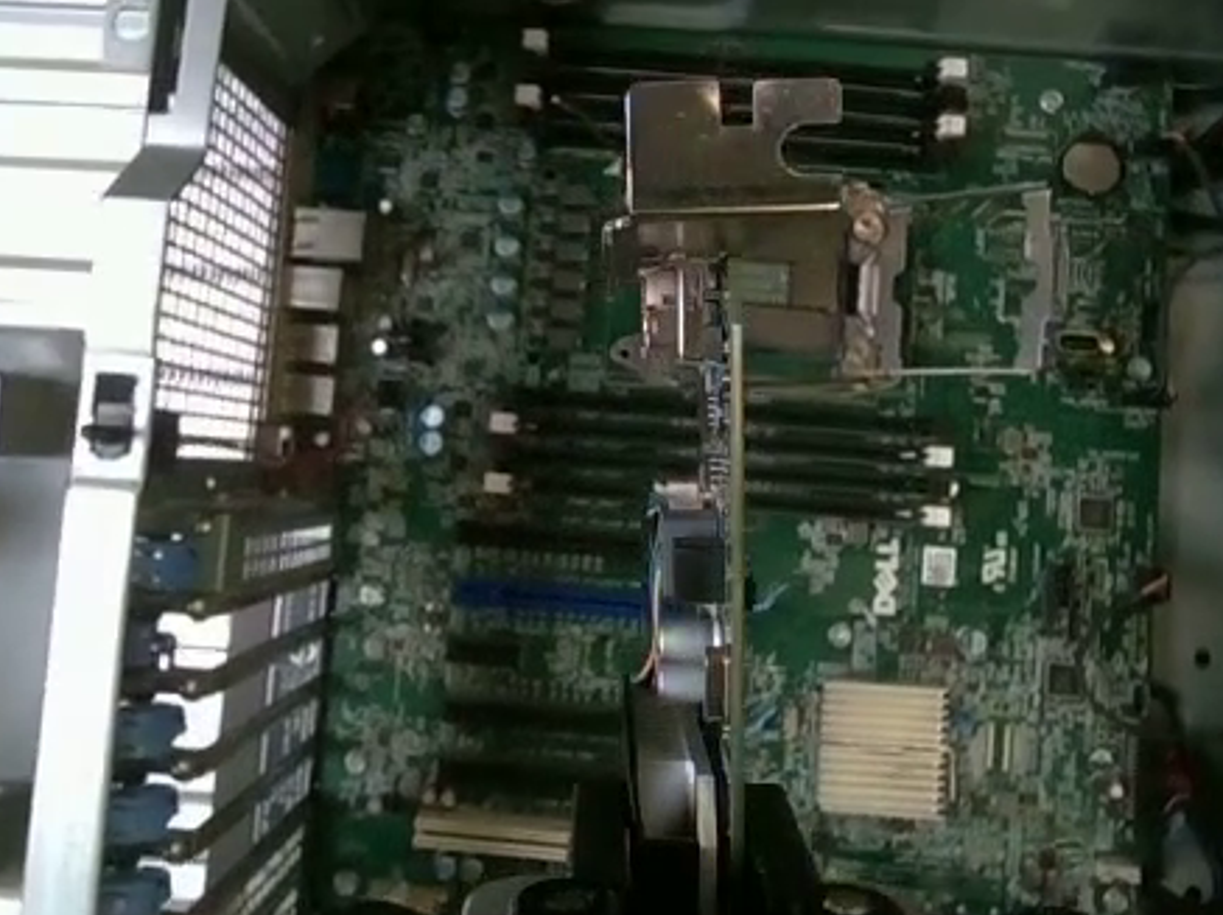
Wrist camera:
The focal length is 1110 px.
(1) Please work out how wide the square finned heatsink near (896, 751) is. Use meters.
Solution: 0.045 metres.
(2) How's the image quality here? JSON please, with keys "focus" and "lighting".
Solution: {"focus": "somewhat soft, fine board detail is blurry", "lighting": "uneven, bright on the left with darker areas inside the case"}
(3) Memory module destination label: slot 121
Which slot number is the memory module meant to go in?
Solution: The memory module is meant to go in slot 121.
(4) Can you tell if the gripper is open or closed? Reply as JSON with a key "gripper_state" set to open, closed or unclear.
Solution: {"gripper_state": "unclear"}
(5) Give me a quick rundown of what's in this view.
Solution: We're looking down into an open Dell computer with a green motherboard, memory slots, expansion slots and a finned heatsink. A metal bracket and an edge-on board hang in front of the camera, partly blocking the middle. The light-coloured metal case frame and its perforated rear panel are on the left.
